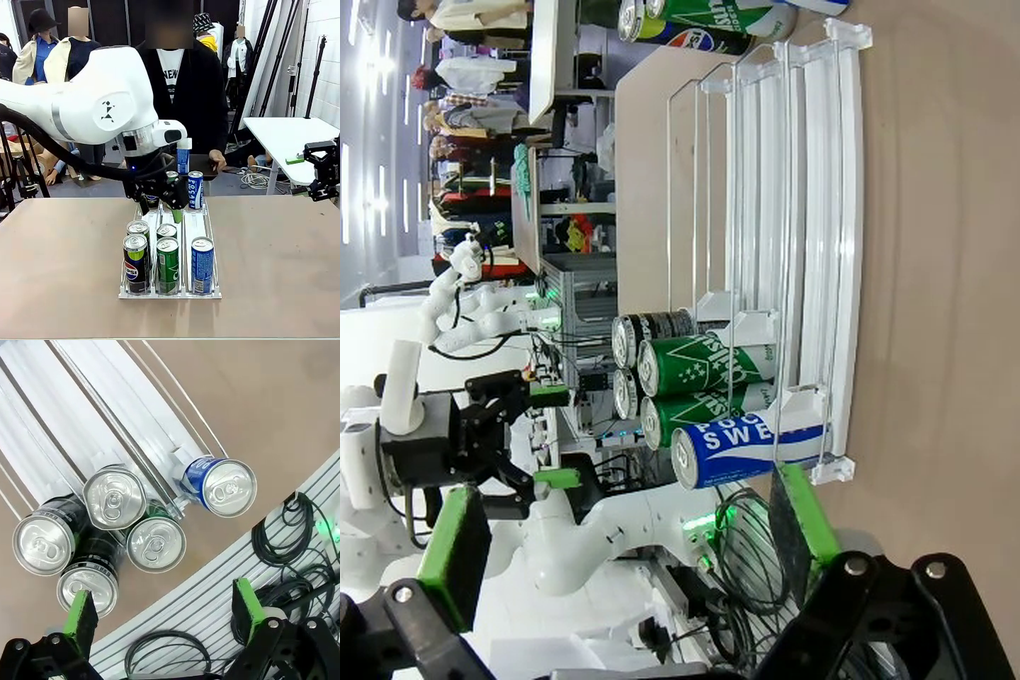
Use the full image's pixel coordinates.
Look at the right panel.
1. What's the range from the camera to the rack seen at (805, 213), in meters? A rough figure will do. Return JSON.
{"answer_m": 0.45}
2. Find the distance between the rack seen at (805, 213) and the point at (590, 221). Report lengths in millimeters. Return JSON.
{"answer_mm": 4117}
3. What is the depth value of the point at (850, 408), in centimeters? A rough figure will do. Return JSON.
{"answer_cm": 42}
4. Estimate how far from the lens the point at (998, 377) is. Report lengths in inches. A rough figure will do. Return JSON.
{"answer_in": 11}
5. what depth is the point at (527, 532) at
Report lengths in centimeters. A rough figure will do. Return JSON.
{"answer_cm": 89}
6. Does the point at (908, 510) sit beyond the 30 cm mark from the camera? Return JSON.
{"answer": true}
